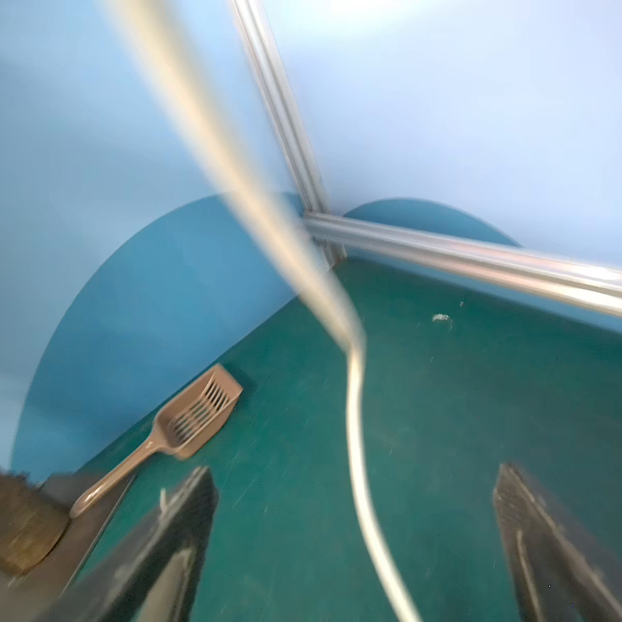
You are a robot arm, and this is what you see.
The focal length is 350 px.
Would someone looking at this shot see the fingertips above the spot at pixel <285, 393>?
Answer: No.
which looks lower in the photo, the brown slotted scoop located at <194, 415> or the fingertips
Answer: In the photo, the fingertips appear lower than the brown slotted scoop located at <194, 415>.
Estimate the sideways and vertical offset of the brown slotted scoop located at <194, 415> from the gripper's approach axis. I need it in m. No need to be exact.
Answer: Move the gripper 0.20 m left and 0.25 m down.
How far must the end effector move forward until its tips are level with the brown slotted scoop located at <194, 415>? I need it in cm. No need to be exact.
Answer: Looks like 27 cm.
